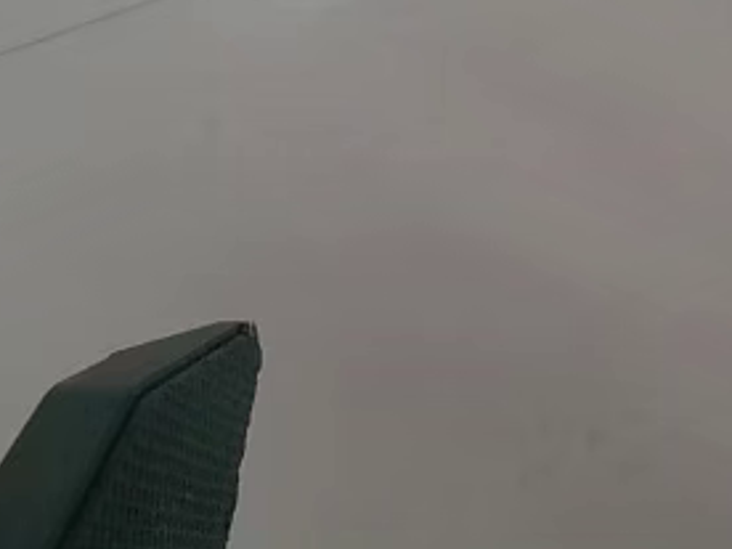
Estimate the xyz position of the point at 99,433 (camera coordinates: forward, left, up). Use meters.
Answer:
(0.074, 0.018, -0.011)

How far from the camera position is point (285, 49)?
30.6 cm

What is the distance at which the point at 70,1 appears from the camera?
12.74 inches

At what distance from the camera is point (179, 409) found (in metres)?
0.084

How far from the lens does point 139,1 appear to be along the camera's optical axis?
325mm

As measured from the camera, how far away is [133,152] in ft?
0.881

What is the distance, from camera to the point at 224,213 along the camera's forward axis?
251mm

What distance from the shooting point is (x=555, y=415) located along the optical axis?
203 millimetres

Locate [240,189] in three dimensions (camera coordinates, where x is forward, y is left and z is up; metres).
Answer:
(0.258, 0.029, 0.020)

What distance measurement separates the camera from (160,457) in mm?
80

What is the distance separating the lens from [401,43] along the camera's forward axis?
1.013 ft
